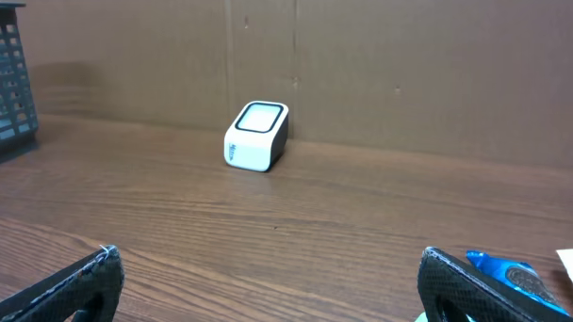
What's the forward offset of the blue packet from the fingertips along the tool axis, in inches? Return JSON. -> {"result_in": 5.1}
For the next grasp on the blue packet, shift left or shift right? Return JSON. -> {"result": "right"}
From the end effector's own viewpoint, up or down to point at the blue packet? Return JSON. -> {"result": "down"}
